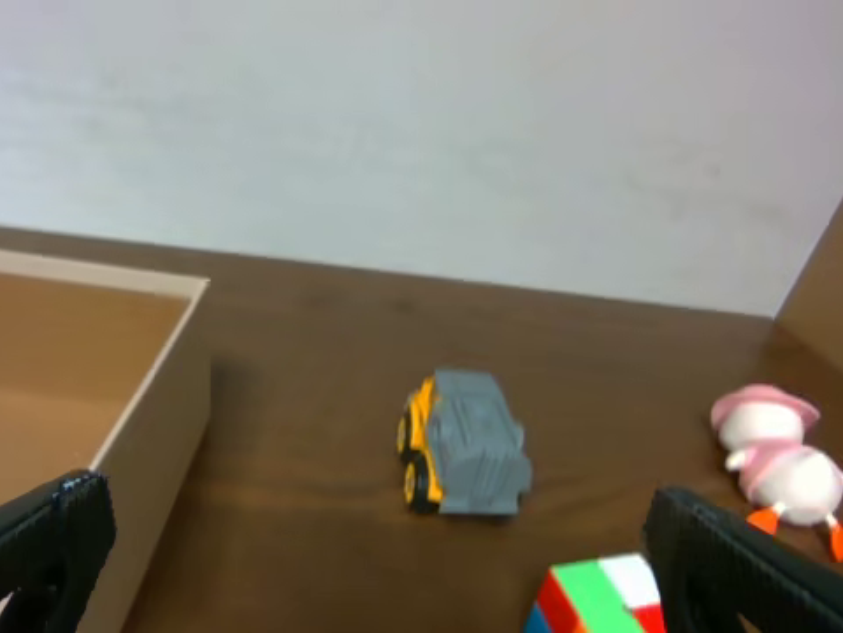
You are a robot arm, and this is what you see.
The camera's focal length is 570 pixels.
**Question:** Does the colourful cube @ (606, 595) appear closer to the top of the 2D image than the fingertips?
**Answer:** No.

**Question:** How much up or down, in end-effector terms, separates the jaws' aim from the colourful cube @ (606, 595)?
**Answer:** Down 141 millimetres.

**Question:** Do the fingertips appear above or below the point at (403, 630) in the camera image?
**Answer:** Above.

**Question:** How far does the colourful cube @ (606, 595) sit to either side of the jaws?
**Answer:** Right 100 millimetres.

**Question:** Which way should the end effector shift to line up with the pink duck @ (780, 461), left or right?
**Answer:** Right.

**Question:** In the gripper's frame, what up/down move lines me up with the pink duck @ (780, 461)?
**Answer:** Down 160 millimetres.

